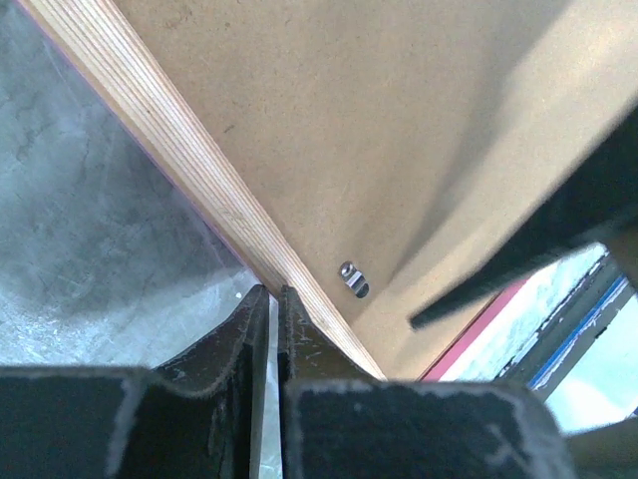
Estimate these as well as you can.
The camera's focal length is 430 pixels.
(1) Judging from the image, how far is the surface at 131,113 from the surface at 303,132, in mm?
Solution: approx. 56 millimeters
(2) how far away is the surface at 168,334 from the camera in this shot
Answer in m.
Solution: approx. 0.152 meters
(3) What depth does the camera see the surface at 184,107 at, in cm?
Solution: approx. 10.7 centimeters
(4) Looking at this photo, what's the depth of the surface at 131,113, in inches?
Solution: approx. 4.0 inches
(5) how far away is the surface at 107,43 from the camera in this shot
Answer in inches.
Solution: approx. 3.7 inches
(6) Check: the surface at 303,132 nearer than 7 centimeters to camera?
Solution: nope
